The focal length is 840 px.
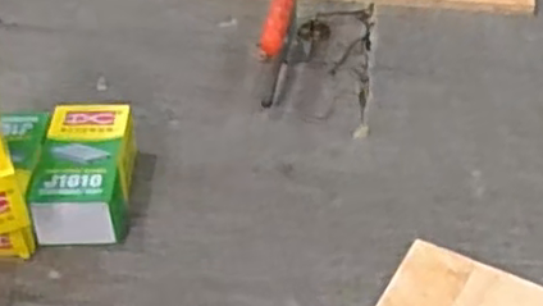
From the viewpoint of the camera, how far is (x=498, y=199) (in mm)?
725

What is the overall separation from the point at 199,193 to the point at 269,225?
7.2cm

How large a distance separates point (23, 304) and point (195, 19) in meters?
0.416

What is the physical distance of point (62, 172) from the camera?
27.12 inches

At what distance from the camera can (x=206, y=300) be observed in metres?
0.642

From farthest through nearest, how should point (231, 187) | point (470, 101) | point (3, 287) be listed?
1. point (470, 101)
2. point (231, 187)
3. point (3, 287)

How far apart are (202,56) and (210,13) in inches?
3.22

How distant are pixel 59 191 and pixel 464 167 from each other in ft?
1.152

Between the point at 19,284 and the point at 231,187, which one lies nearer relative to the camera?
the point at 19,284

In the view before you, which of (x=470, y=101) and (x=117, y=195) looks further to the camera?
(x=470, y=101)

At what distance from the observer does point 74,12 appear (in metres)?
0.959

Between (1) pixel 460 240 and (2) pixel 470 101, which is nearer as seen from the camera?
(1) pixel 460 240

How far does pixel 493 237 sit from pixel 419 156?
0.384ft

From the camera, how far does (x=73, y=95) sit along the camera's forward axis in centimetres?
84.7

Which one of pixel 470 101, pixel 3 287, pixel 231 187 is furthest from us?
pixel 470 101

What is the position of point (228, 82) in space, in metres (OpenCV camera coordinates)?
(-0.043, -0.072, 0.872)

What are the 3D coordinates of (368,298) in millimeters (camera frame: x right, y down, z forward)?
(74, 112, 639)

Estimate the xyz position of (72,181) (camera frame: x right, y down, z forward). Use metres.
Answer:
(-0.153, 0.022, 0.679)

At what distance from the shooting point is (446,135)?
2.617ft

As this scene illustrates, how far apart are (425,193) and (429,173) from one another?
0.094 feet

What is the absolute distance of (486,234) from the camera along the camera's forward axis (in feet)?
2.275

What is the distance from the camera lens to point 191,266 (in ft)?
2.197

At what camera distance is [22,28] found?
0.925 metres
